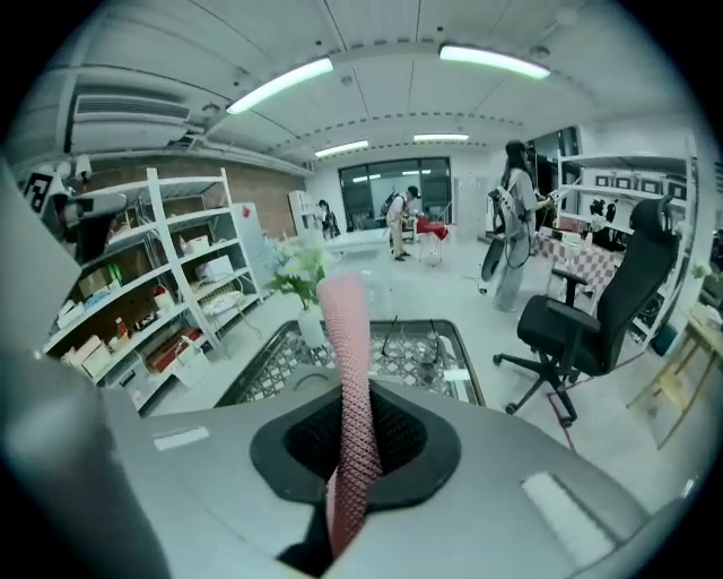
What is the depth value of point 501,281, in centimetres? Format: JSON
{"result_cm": 141.2}
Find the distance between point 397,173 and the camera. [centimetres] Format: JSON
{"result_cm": 452.3}
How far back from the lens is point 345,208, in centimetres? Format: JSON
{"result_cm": 523.1}
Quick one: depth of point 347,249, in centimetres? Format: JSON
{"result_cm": 140.1}
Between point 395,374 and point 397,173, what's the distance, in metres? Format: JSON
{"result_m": 5.740}
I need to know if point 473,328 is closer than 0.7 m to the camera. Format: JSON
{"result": false}
